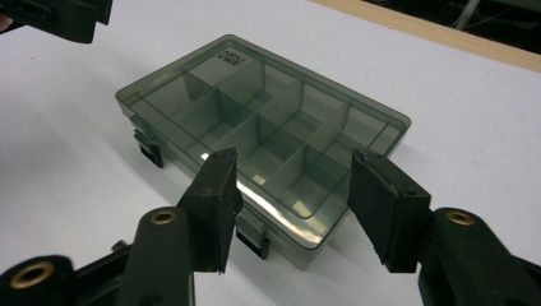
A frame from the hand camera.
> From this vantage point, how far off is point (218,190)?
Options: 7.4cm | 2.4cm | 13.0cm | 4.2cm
7.4cm
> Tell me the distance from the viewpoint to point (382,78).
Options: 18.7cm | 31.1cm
31.1cm
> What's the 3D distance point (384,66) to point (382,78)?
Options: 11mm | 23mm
23mm
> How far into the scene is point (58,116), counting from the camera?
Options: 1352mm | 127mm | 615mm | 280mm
280mm
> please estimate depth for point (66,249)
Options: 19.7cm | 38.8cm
19.7cm
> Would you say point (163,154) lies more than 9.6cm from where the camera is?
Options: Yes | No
Yes
